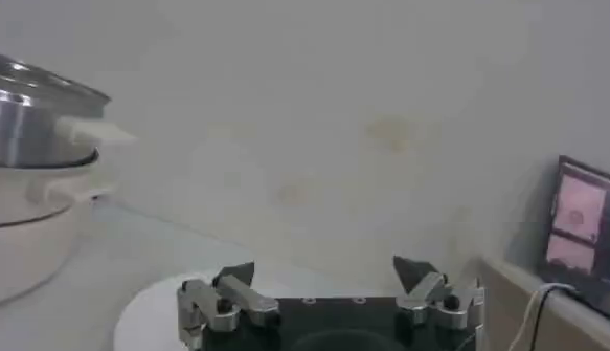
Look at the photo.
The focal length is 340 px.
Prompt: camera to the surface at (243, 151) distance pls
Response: about 0.680 m

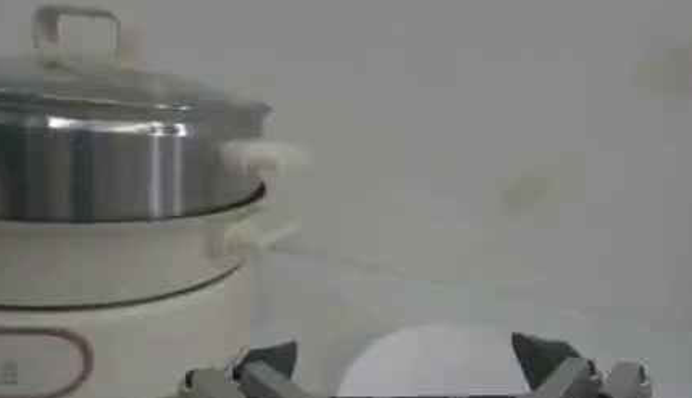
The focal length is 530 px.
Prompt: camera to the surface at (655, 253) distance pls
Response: about 0.655 m

